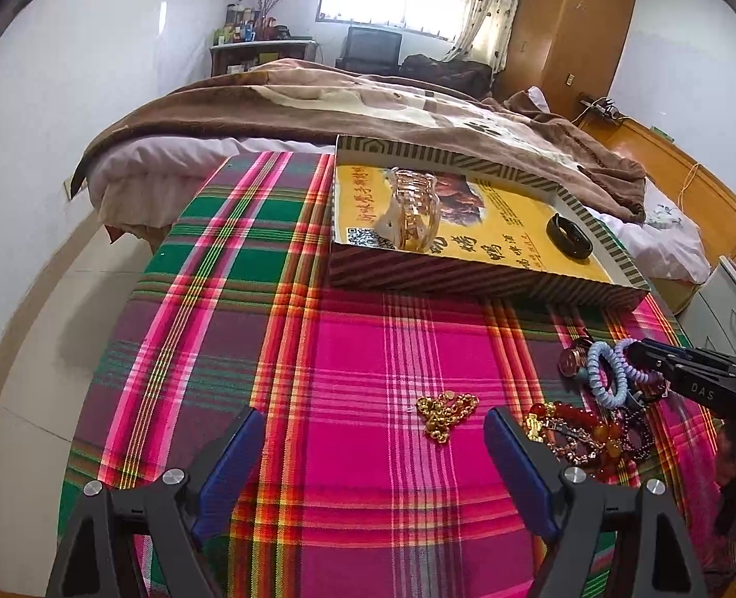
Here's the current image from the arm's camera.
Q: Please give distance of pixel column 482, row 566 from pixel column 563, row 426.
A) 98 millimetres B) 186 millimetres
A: A
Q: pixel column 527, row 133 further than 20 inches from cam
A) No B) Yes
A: B
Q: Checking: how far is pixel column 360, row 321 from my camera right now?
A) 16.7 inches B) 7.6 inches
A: B
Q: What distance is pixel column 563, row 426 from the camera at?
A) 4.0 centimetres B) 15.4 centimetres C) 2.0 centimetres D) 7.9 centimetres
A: B
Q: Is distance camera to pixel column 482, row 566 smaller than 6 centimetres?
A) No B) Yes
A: A
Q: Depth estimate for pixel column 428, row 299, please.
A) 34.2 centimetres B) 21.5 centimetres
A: B
